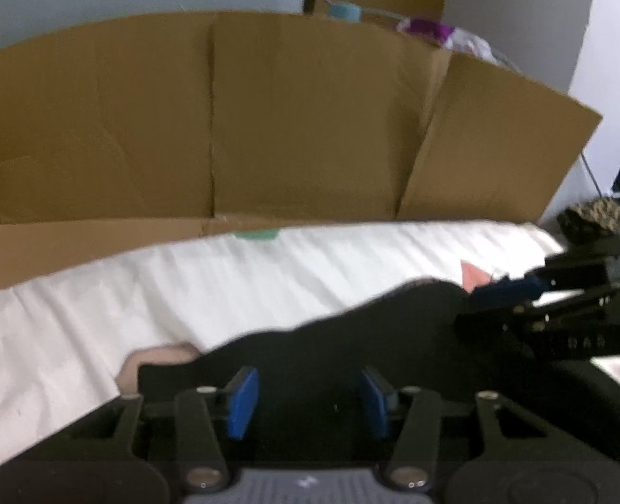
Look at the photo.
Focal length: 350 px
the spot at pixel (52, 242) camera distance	30.8 cm
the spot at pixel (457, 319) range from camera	19.9 cm
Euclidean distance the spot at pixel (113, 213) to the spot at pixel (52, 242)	8.1 cm
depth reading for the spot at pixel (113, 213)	35.8 cm
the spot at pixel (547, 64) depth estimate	35.4 cm
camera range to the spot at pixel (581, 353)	12.2 cm
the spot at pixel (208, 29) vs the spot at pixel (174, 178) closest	the spot at pixel (208, 29)
